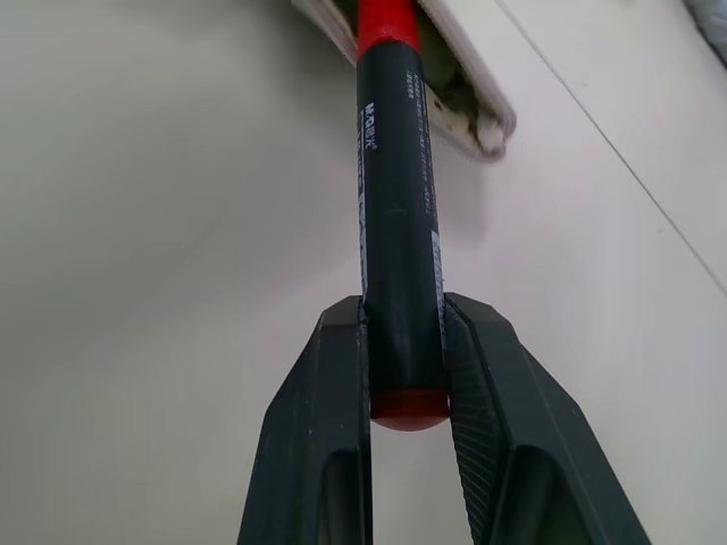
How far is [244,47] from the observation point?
0.538ft

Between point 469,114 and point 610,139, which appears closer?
point 469,114

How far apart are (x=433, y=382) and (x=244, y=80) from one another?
130 mm

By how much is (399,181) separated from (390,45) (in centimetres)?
4.0

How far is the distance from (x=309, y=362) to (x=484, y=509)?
0.03 m

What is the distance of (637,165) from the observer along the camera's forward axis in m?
0.30

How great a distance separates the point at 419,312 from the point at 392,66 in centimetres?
6.4

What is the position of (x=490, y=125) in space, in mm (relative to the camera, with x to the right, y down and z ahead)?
(52, -57, 175)

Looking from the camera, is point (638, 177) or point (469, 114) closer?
point (469, 114)

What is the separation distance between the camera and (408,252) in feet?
0.31

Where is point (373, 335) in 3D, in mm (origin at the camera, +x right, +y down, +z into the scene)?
(3, 12, 88)

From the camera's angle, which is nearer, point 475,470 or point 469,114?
point 475,470

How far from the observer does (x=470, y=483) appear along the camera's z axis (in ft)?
0.23

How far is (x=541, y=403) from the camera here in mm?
63

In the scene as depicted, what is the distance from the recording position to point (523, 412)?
0.200ft

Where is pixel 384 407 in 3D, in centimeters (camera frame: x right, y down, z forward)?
(0.5, 2.5, 8.2)

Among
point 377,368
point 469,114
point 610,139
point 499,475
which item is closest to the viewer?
point 499,475

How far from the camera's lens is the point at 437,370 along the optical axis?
84mm

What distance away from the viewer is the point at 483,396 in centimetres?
6.4

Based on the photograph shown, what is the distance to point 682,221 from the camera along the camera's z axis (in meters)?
0.30

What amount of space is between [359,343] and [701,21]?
0.49 metres

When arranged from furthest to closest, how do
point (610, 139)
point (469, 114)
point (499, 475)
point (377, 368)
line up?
point (610, 139) → point (469, 114) → point (377, 368) → point (499, 475)
